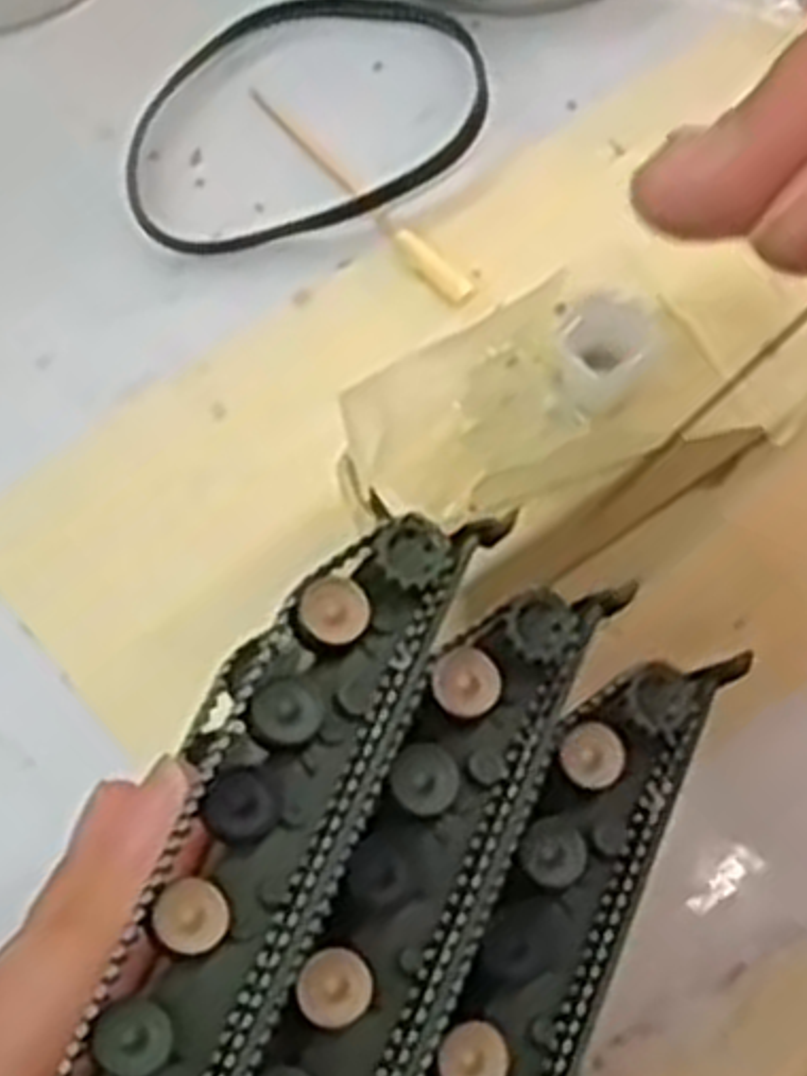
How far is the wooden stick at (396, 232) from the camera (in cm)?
30.2
